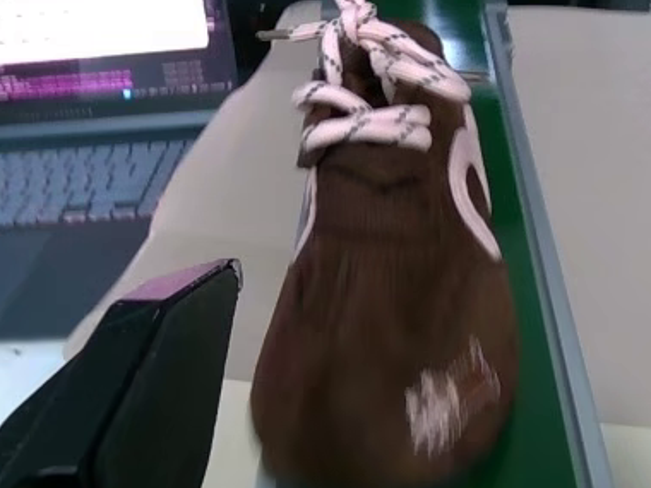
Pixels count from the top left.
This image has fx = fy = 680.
Estimate how far point (321, 153) lies from point (396, 399) in the physical scene.
5.5 centimetres

how far away is the brown shoe at (388, 319) from the camera in this shot
Not visible? Then just say 'missing'.
13.1 centimetres

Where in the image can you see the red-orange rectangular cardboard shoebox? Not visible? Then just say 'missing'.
missing

depth check: point (38, 165) beyond point (454, 293)?
yes

green conveyor visible?
yes

